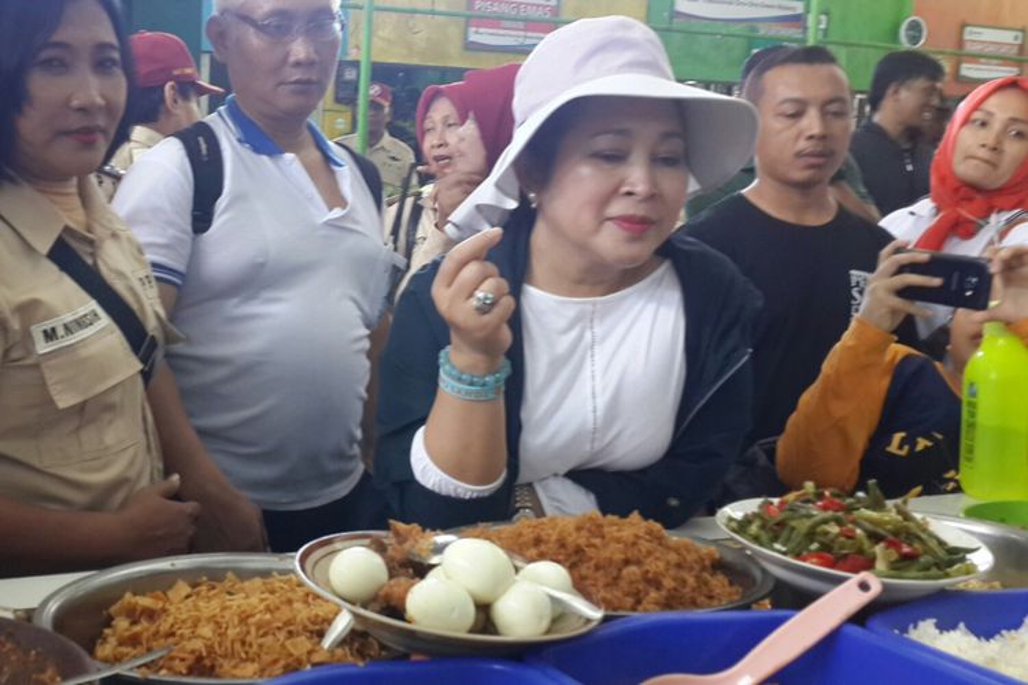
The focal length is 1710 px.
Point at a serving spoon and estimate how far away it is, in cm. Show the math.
Position in the image: (518, 565)
Opposite edges: (411, 550), (602, 611)
Size in pixels = √((602 - 411)² + (611 - 550)²) = 201 px
Physical size ≈ 16.3 cm
Depth = focal length × physical size / size in pixels = 1710 × 16.3 / 201 = 138.7 cm
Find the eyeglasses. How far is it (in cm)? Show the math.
Position in the image: (294, 28)
Opposite edges: (221, 13), (341, 30)
Size in pixels = √((341 - 221)² + (30 - 13)²) = 121 px
Physical size ≈ 16.7 cm
Depth = focal length × physical size / size in pixels = 1710 × 16.7 / 121 = 236.0 cm
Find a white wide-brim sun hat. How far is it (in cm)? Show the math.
Position in the image: (607, 77)
Opposite edges: (454, 211), (744, 102)
Size in pixels = √((744 - 454)² + (211 - 102)²) = 310 px
Physical size ≈ 34.8 cm
Depth = focal length × physical size / size in pixels = 1710 × 34.8 / 310 = 192.0 cm
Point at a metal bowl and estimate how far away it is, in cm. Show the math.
Position in the image: (409, 632)
Opposite edges: (296, 569), (587, 632)
Size in pixels = √((587 - 296)² + (632 - 569)²) = 298 px
Physical size ≈ 23.3 cm
Depth = focal length × physical size / size in pixels = 1710 × 23.3 / 298 = 133.7 cm
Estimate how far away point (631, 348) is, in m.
1.890
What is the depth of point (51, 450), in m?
1.792
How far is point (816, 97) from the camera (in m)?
2.638
